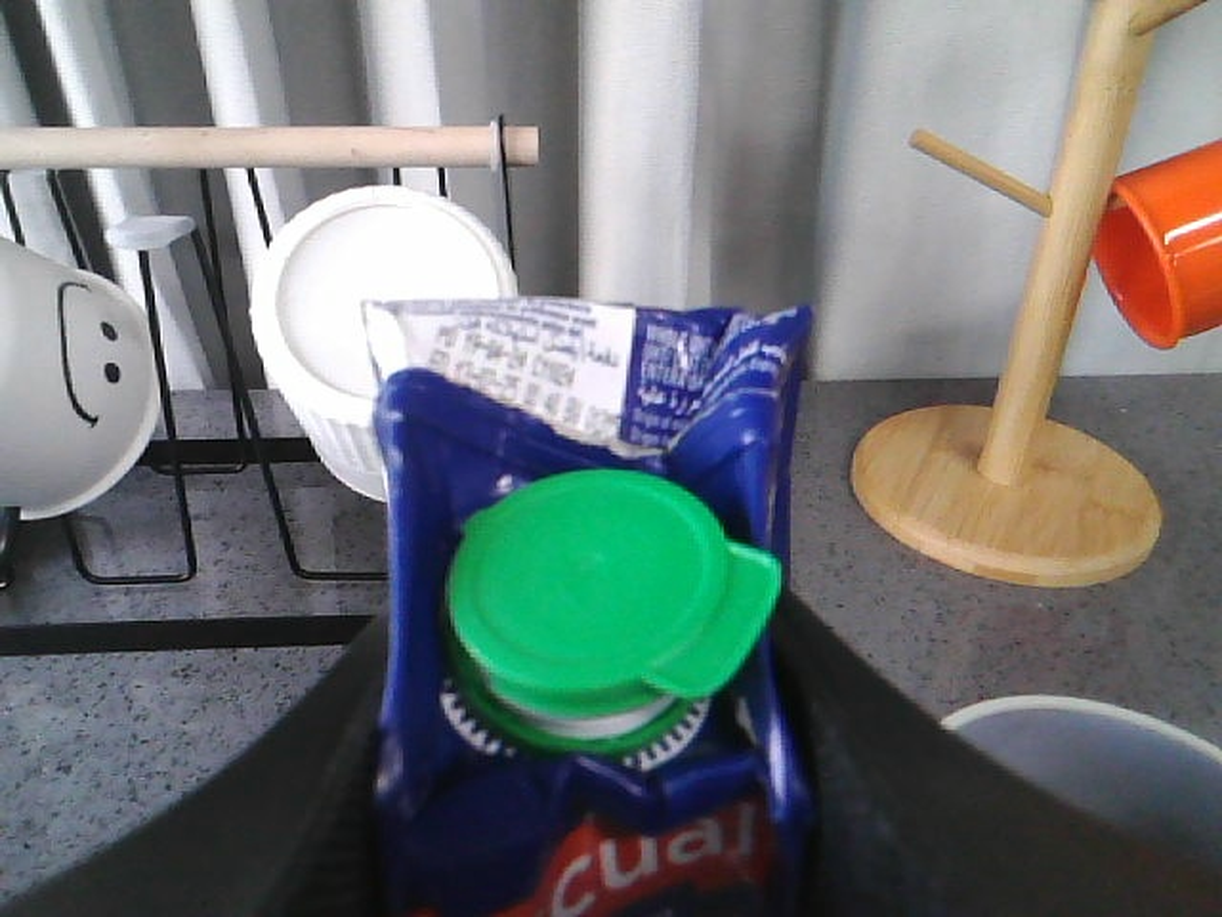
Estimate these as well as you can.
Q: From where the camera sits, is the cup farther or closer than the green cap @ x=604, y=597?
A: farther
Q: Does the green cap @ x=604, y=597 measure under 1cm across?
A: no
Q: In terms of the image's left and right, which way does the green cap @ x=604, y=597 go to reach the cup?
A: right
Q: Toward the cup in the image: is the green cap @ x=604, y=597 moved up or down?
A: up
